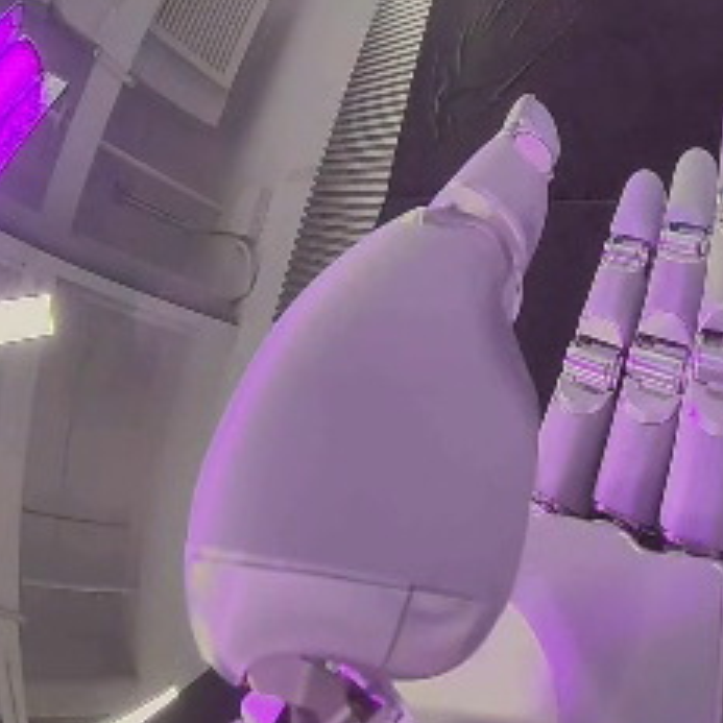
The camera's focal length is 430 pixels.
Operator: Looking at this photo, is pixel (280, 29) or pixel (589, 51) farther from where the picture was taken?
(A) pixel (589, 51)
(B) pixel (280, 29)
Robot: B
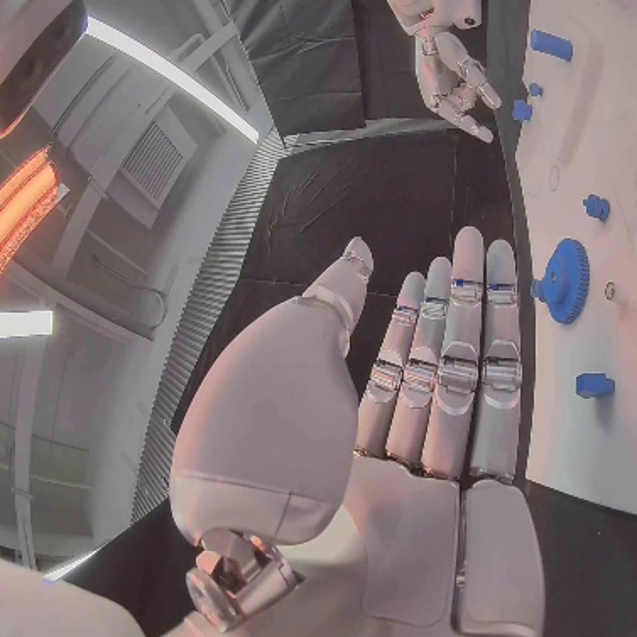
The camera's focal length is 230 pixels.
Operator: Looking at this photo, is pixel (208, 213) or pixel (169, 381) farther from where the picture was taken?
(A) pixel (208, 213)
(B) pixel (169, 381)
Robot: A
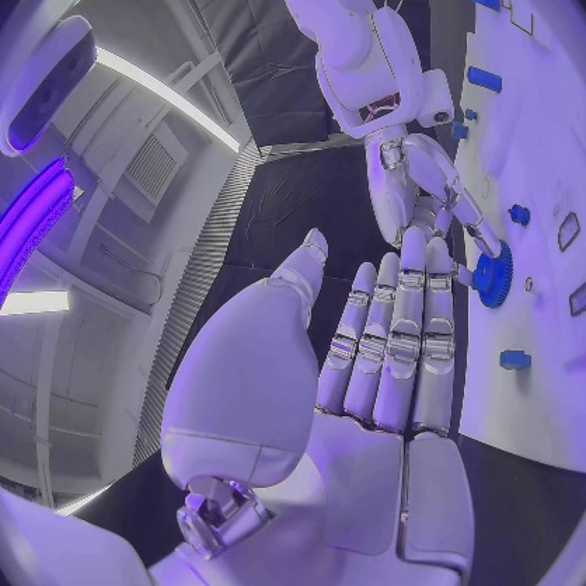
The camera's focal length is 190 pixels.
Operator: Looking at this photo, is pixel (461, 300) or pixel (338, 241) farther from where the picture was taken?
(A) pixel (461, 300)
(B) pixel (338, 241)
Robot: B
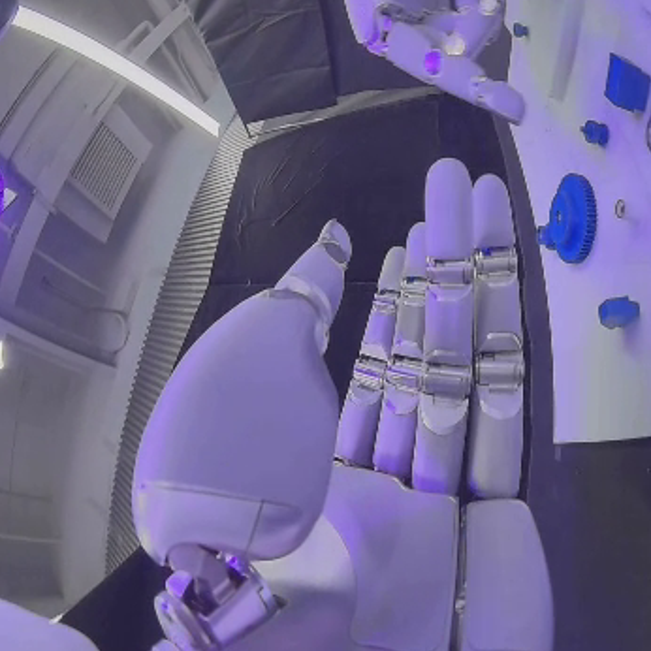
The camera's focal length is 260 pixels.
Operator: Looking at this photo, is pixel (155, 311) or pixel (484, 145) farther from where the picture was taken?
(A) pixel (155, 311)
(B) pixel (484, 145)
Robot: A
